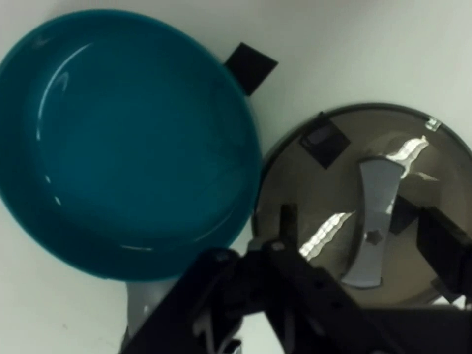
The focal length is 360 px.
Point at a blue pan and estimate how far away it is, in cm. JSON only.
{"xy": [130, 143], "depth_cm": 16.9}
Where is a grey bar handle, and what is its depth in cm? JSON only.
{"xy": [378, 196], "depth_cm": 17.0}
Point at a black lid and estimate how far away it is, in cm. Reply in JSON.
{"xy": [312, 191], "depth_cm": 17.2}
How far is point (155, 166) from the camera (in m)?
0.172
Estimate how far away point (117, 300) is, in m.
0.199
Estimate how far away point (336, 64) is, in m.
0.159
